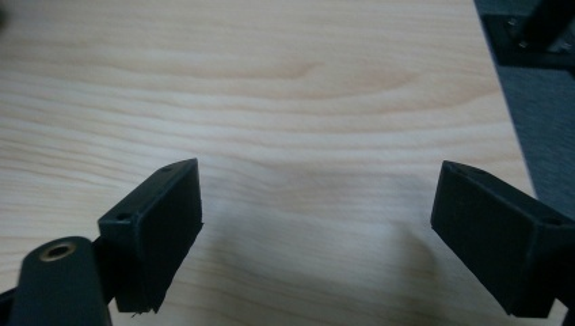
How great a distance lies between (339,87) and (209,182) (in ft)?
0.26

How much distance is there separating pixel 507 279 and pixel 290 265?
2.41 inches

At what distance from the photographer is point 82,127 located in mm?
138

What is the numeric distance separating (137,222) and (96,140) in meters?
0.09

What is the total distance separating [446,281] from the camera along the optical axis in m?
0.10

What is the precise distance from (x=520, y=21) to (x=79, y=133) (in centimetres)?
153.4

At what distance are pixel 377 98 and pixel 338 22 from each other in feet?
0.21

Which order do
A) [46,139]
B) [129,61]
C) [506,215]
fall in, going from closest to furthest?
[506,215] → [46,139] → [129,61]

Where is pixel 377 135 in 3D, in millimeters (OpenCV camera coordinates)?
(41, -13, 131)

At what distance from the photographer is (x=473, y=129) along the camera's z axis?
0.431 feet

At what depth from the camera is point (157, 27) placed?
0.18 m

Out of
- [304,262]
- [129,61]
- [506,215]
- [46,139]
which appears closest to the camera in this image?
[506,215]

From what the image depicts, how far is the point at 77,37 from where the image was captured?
176 mm

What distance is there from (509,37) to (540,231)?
56.49 inches

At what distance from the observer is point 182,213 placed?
0.08 meters

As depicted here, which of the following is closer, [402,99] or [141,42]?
[402,99]

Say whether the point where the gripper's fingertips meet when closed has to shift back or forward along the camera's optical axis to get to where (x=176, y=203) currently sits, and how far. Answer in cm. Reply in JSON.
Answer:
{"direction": "back", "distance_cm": 3.5}

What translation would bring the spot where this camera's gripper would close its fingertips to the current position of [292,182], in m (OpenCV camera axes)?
(-0.007, -0.001, 0.007)

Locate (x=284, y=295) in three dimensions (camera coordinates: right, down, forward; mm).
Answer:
(-1, 44, 97)

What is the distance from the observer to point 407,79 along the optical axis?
0.488 ft

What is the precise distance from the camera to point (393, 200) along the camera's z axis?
11.4 cm

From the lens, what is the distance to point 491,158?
0.12 metres

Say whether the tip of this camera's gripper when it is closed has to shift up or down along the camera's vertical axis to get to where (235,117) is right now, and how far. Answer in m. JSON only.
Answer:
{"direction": "up", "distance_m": 0.030}

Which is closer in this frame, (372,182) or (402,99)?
(372,182)

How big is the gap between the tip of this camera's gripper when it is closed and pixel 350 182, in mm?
18

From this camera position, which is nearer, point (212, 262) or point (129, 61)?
point (212, 262)

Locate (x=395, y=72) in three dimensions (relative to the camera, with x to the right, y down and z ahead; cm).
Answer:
(5.6, -4.7, 15.2)
